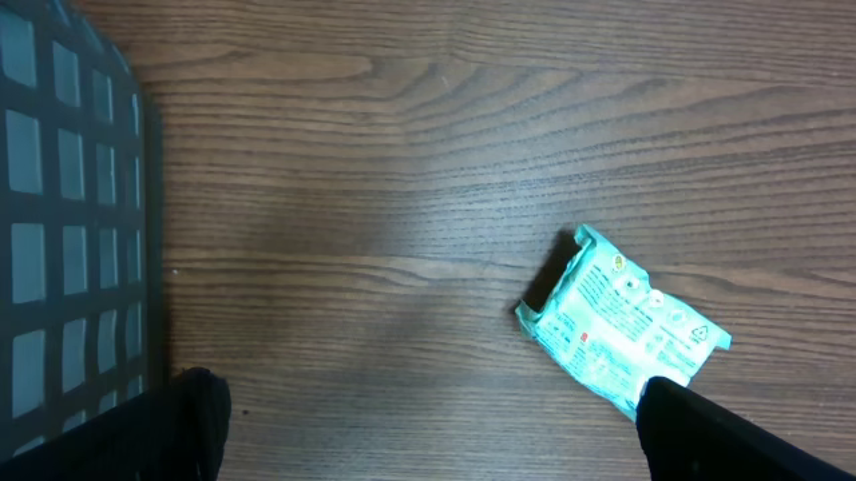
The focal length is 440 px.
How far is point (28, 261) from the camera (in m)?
0.141
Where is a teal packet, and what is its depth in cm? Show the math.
Location: (619, 333)
Opposite edges: (580, 381), (652, 289)
Size in pixels = √((652 - 580)² + (381 - 289)²) = 117 px
True size ≈ 6.8 cm
Distance = focal length · true size / size in pixels = 440 · 6.8 / 117 = 25.6 cm
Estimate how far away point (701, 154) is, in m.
0.276
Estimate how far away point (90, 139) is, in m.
0.175
